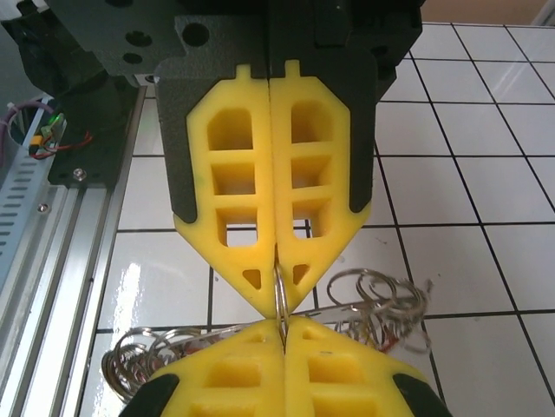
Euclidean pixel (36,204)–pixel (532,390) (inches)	20
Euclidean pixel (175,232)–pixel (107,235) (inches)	3
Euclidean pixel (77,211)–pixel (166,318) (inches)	6
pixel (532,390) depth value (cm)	30
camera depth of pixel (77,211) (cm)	36
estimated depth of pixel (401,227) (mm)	377
